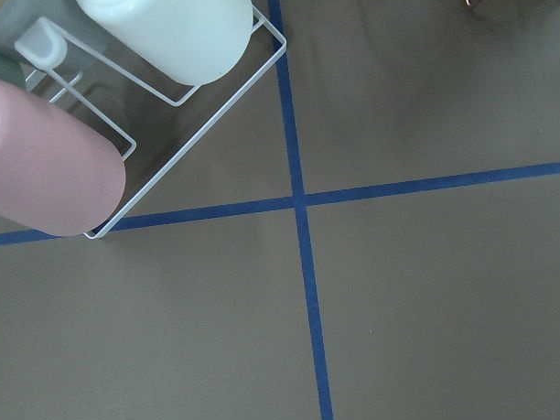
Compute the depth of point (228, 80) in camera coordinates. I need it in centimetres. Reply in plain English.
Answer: From the lens, point (228, 80) is about 35.5 centimetres away.
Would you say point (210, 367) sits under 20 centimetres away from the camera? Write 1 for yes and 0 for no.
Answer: 0
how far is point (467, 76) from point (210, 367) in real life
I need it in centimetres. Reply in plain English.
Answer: The 3D distance between point (210, 367) and point (467, 76) comes to 32.4 centimetres.
